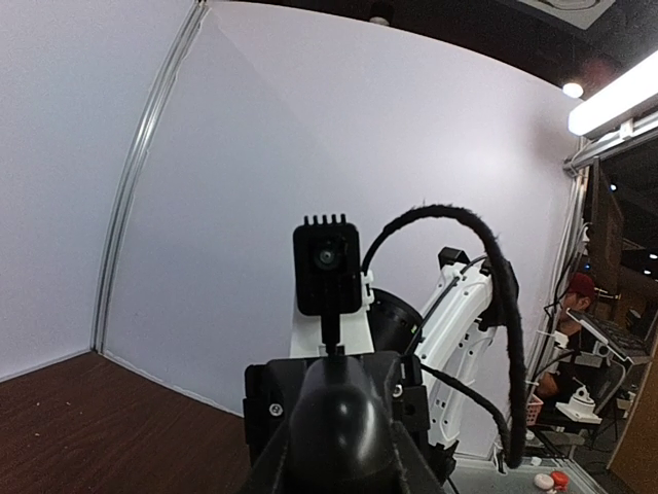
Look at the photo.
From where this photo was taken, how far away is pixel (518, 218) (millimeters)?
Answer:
Roughly 685 mm.
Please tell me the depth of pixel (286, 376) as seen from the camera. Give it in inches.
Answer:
I'd say 5.8 in.
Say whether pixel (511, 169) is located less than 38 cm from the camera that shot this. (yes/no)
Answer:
no
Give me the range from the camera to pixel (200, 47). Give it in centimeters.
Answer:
I'd estimate 74.0 cm.
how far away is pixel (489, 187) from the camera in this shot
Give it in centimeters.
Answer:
I'd estimate 69.1 cm.
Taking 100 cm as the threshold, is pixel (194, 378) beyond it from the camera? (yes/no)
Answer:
no
